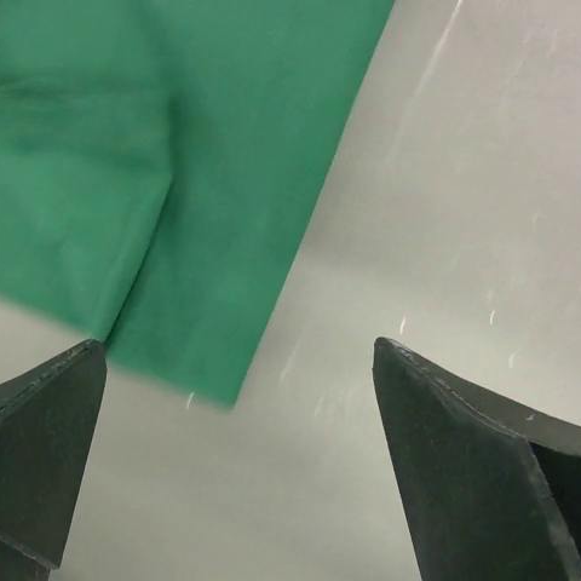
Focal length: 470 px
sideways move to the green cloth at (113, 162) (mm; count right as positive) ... -63
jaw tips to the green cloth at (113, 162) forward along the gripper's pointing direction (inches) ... 4.7
